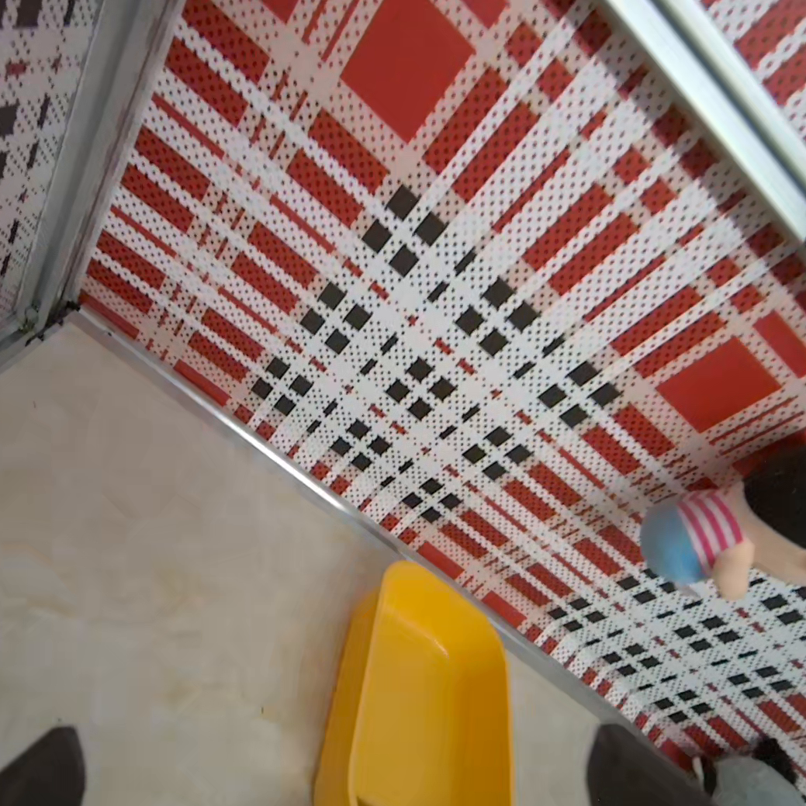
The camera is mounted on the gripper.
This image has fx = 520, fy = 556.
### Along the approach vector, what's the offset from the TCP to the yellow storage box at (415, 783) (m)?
0.227 meters forward.

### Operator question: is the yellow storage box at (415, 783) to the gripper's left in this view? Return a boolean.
False

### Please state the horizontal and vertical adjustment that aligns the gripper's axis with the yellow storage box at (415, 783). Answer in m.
0.074 meters right; 0.361 meters down.

